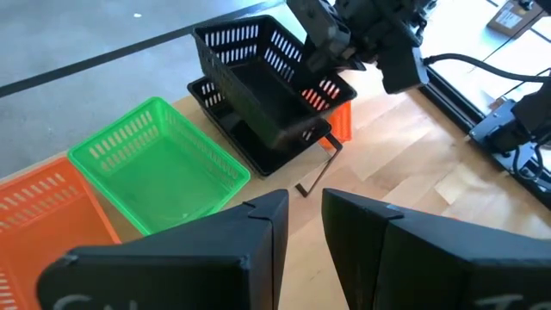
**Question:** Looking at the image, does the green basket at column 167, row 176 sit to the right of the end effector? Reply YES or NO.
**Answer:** NO.

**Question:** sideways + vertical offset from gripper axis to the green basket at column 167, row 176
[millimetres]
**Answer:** 146 millimetres left, then 82 millimetres down.

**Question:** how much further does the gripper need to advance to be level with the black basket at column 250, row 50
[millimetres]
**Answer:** Approx. 319 millimetres.

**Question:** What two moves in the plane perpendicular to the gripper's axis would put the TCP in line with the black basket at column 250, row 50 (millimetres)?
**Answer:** 50 millimetres left, then 64 millimetres up.

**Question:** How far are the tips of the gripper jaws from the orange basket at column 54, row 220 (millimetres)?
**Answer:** Approx. 338 millimetres.

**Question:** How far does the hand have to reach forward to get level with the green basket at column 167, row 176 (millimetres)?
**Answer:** Approx. 216 millimetres.

